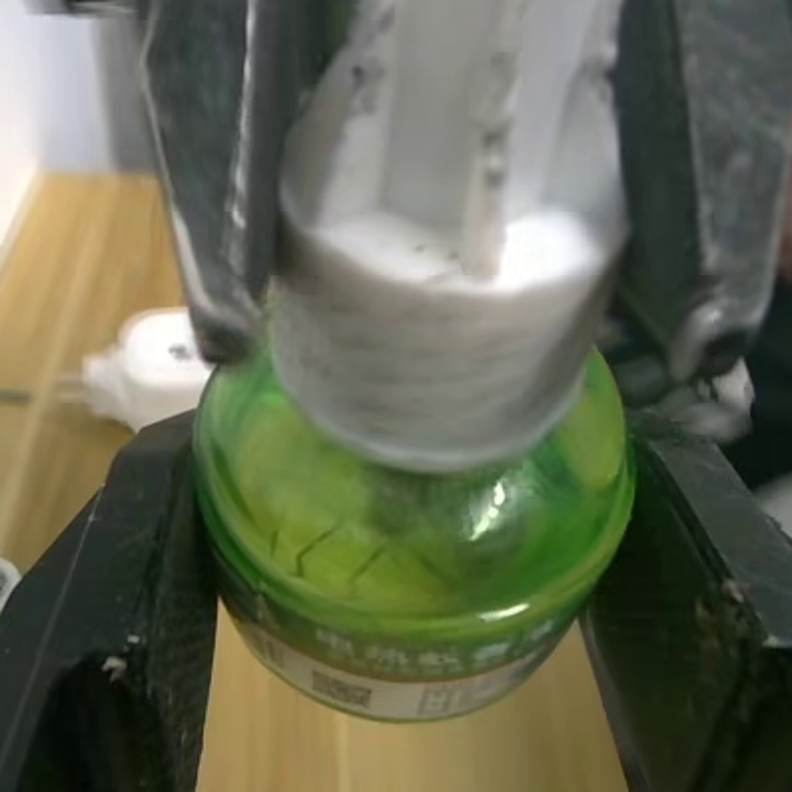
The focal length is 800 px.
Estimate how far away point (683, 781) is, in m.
0.066
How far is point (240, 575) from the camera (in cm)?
6.8
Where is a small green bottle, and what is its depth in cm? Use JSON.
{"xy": [403, 595], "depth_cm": 6.2}
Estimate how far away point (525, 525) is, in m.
0.063
